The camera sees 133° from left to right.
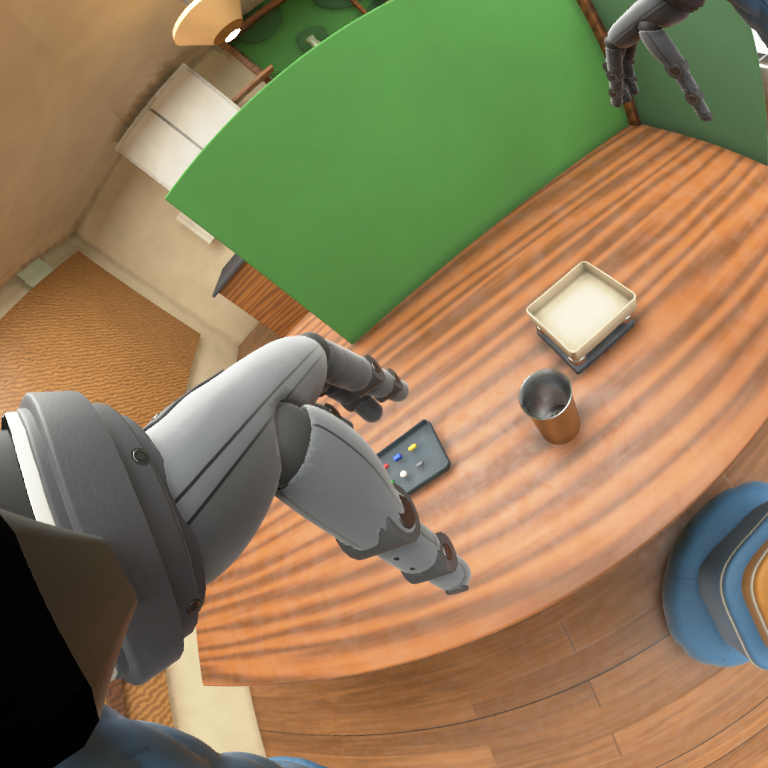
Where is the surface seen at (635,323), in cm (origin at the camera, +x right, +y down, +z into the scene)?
(41.3, -9.9, 42.9)

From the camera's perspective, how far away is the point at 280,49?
1.917 metres

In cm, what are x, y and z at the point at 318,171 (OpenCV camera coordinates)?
(-13.6, -44.0, 58.0)

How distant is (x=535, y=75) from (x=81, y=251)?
14.002ft

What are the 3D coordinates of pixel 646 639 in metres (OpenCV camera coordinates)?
(0.845, 0.823, 0.592)

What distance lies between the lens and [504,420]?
51.8cm

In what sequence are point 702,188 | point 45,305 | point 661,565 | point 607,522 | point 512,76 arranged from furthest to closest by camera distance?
1. point 45,305
2. point 661,565
3. point 512,76
4. point 702,188
5. point 607,522

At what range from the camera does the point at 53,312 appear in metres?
1.746

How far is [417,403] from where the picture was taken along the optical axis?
65.6 cm

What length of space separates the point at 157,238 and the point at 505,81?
150.65 inches

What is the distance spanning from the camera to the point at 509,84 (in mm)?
510

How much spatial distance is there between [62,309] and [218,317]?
2.067 metres

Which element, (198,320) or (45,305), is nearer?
(45,305)

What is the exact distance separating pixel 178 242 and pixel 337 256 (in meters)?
3.448

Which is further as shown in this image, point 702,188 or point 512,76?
point 512,76

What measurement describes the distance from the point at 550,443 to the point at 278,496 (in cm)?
46.1

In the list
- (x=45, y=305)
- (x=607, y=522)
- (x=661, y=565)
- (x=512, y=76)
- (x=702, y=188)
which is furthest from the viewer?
(x=45, y=305)

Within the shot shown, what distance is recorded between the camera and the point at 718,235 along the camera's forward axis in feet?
1.147

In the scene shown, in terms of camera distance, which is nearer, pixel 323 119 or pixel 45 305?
pixel 323 119

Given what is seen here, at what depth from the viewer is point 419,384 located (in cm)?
67.7

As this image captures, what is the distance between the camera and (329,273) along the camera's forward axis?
0.746 m

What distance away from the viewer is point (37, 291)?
5.378 feet

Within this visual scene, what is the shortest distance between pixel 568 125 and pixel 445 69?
383 mm
